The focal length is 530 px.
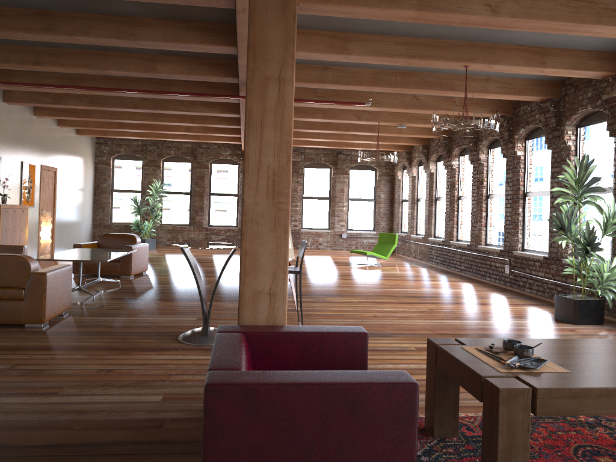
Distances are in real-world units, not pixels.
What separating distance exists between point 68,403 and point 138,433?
70 centimetres

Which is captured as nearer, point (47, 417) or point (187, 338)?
point (47, 417)

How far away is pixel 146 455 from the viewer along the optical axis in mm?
2724

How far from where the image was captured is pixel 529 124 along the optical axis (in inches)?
355

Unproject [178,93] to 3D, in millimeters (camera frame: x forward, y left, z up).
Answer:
(8253, 2008, 1747)

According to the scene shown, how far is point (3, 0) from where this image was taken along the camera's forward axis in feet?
18.5

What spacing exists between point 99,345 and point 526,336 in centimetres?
435

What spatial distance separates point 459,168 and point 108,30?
8708mm

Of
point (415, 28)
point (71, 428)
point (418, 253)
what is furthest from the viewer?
point (418, 253)

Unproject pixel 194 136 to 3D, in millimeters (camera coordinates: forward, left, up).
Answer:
(14683, 3124, 1915)

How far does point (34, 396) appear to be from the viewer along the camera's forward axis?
11.5 ft

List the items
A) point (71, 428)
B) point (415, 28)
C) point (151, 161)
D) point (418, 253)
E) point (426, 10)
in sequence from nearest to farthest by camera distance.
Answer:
1. point (71, 428)
2. point (426, 10)
3. point (415, 28)
4. point (418, 253)
5. point (151, 161)

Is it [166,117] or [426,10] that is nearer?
[426,10]

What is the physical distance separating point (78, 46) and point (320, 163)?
34.8ft

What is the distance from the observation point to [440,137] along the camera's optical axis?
1260 cm

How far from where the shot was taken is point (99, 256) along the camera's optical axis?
7277 millimetres

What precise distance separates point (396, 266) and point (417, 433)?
35.8 feet

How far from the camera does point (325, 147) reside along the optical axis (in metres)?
15.2

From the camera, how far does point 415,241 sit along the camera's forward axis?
14.9m

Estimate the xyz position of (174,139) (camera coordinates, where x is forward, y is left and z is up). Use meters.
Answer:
(14.73, 3.68, 1.84)

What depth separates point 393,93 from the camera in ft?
30.6

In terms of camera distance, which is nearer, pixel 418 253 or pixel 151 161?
pixel 418 253

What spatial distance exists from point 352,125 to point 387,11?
24.2 ft
